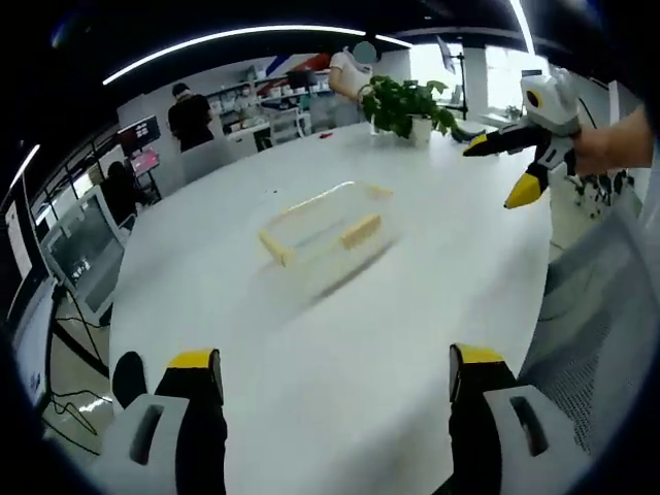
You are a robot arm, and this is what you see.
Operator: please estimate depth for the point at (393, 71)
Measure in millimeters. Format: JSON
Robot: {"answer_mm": 4311}
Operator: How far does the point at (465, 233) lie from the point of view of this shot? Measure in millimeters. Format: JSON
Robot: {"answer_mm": 317}
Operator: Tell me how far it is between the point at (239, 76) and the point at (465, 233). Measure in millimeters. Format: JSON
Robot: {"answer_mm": 5358}
